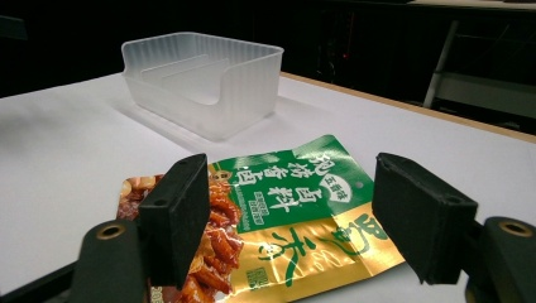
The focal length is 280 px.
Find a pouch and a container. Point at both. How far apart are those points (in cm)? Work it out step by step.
Pouch: at (277, 208), depth ≈ 23.7 cm
Container: at (201, 85), depth ≈ 44.2 cm
Offset across the image ≈ 19.4 cm
Depth offset = 44.2 − 23.7 = 20.5 cm
Straight-line distance = √(offset across the image² + depth offset²) = √(19.4² + 20.5²) = 28.2 cm
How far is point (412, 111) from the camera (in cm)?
42.3
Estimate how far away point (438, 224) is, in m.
0.067
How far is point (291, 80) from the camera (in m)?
0.548
